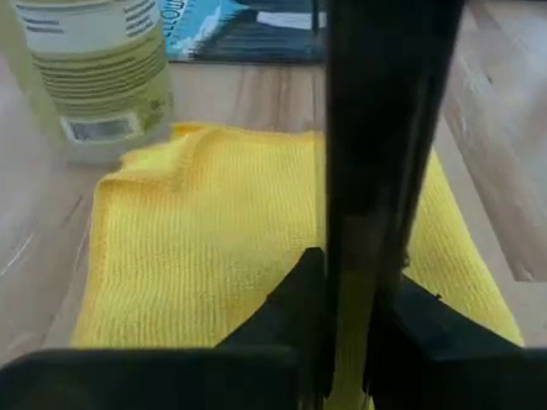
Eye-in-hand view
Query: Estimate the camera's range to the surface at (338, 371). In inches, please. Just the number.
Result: 3.0
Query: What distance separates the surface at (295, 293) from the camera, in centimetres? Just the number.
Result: 7.8
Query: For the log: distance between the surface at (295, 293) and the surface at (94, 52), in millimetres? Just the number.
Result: 182
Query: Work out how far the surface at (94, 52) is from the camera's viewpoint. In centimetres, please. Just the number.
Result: 20.4
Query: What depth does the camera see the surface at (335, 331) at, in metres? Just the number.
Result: 0.071
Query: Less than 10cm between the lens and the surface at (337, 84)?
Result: Yep
